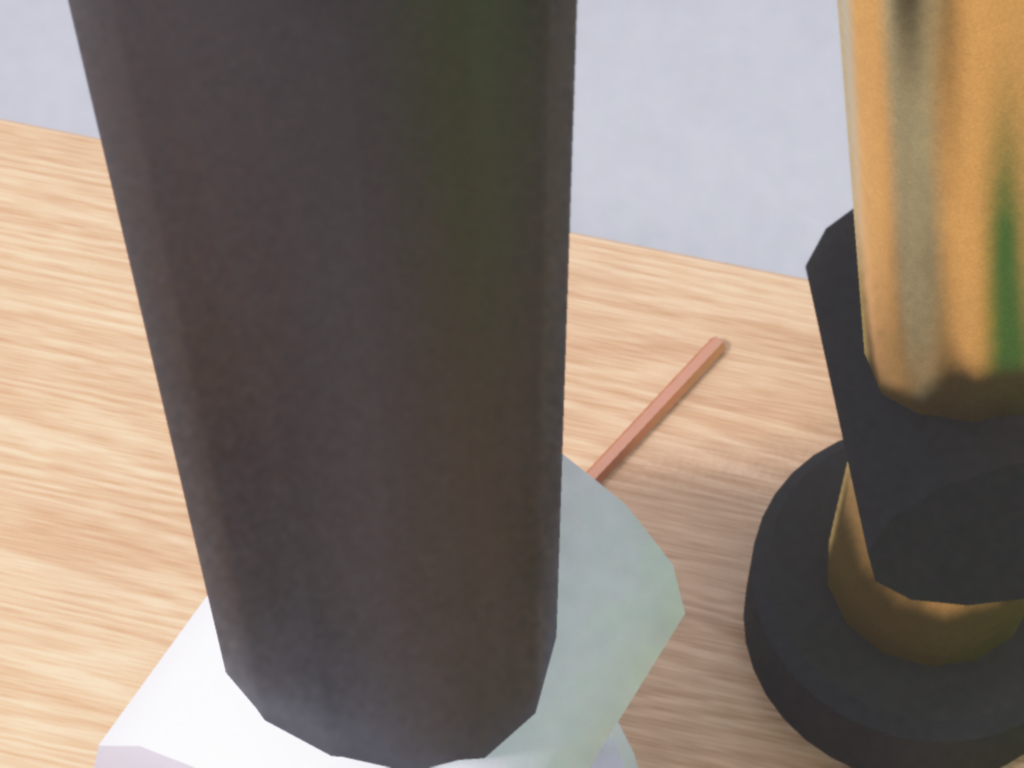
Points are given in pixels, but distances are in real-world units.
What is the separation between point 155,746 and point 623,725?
0.629 feet

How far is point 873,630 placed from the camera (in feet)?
2.09

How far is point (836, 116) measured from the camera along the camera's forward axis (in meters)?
1.92

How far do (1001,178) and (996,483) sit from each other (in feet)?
0.32

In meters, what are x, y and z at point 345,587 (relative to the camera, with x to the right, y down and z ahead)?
(-0.028, 0.034, 0.433)

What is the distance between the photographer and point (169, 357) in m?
0.40

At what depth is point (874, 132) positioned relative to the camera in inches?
18.25

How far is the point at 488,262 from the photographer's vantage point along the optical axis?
0.36m

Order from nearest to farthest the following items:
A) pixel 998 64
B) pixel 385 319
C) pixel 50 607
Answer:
pixel 385 319, pixel 998 64, pixel 50 607

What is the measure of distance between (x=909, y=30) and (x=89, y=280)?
36.7cm

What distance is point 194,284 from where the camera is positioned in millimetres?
363

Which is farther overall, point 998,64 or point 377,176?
point 998,64

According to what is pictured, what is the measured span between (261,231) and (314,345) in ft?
0.10

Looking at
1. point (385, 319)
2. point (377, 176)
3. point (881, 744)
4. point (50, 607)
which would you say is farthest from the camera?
point (50, 607)

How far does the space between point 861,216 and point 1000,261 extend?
0.03 m

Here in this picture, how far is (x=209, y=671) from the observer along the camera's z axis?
515mm

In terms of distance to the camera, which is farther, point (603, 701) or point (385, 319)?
point (603, 701)

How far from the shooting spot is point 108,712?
26.44 inches

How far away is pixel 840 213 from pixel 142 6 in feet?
5.24

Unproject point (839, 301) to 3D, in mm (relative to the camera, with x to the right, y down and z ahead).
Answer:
(72, -18, 570)

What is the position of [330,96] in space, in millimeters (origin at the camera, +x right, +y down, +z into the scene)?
(-22, -35, 315)

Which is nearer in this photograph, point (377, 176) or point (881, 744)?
point (377, 176)

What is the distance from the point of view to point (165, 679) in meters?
0.52
